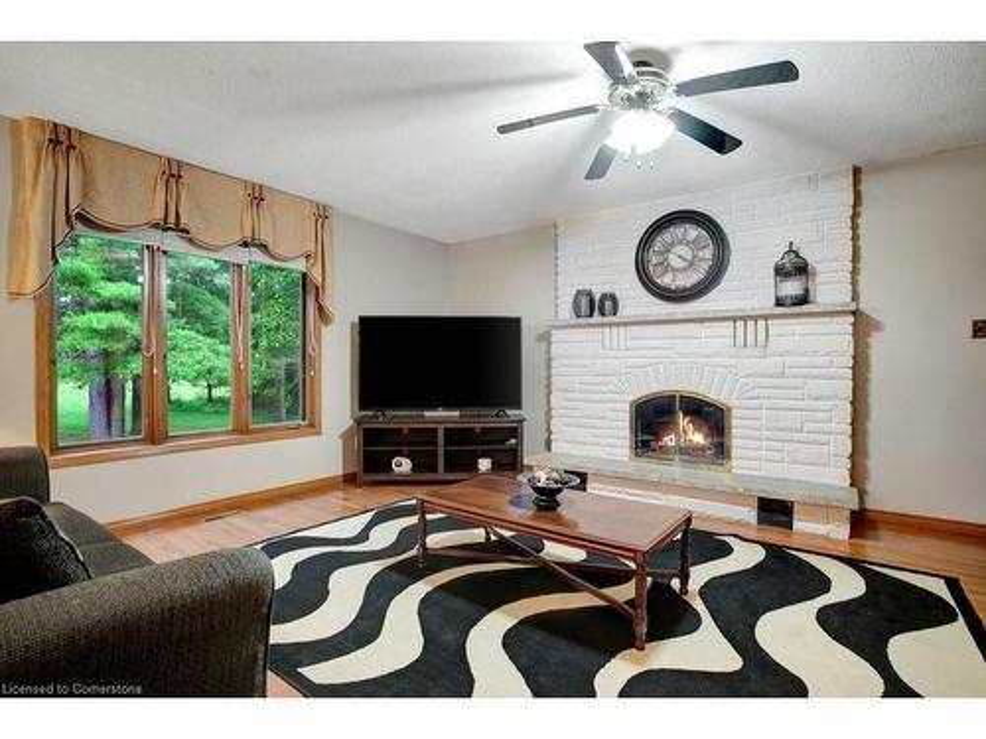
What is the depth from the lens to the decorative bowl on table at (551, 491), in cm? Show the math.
Edges: (519, 480), (580, 480)
Actual size across the view: about 26.7 cm
Size in pixels = 580 - 519 = 61 px
Focal length: about 510 px
Depth = focal length * actual size / size in pixels = 510 * 26.7 / 61 = 223.2 cm
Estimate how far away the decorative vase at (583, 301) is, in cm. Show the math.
Edges: (583, 288), (583, 318)
Actual size across the view: about 24.4 cm
Size in pixels = 318 - 288 = 30 px
Depth = focal length * actual size / size in pixels = 510 * 24.4 / 30 = 414.8 cm
